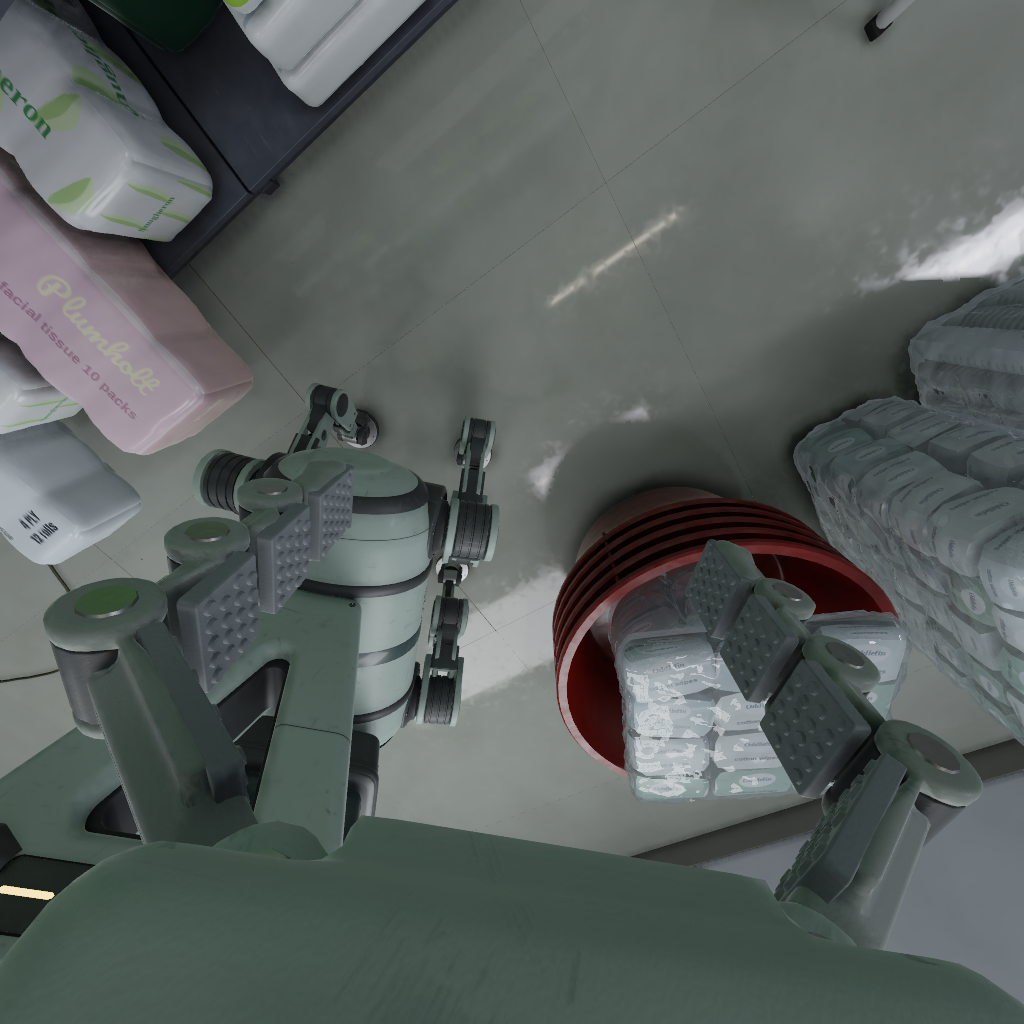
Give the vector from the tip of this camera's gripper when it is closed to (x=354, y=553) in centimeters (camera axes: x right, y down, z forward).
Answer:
(-21.3, 4.8, 44.1)

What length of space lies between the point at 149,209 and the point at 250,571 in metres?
0.92

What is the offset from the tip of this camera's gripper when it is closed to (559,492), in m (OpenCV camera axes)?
(0.117, -0.057, 1.000)

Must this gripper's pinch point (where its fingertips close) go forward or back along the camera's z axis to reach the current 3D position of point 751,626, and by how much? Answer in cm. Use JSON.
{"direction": "back", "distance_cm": 3.2}

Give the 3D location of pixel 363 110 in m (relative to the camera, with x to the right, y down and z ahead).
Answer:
(-0.276, -0.745, 0.831)

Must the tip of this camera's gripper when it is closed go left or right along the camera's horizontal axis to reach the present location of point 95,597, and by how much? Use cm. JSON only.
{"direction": "left", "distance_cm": 7.2}

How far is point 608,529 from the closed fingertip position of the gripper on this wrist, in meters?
0.89

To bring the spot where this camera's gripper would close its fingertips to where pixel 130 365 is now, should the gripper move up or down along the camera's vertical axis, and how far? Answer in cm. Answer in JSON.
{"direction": "up", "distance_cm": 24.8}

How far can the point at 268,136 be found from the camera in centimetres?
74.5

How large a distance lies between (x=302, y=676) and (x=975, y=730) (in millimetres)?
2065

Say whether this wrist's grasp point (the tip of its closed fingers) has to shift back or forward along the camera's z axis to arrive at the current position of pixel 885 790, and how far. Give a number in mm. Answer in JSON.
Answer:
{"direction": "back", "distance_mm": 78}

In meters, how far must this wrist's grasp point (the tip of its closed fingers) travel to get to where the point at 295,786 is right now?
0.38

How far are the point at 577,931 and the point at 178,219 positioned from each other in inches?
41.62

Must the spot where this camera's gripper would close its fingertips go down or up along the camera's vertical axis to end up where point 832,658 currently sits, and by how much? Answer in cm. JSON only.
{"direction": "down", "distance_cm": 2.6}

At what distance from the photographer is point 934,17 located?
75.2 centimetres

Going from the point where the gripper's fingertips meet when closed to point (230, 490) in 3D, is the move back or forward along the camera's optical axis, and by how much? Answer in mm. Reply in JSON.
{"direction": "forward", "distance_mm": 497}

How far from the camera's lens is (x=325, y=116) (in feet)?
2.40

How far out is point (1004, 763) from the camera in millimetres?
1438

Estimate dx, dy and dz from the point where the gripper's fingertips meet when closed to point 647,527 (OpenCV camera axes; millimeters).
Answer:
(251, 23, 699)

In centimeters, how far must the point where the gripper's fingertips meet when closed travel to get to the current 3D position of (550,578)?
113.4
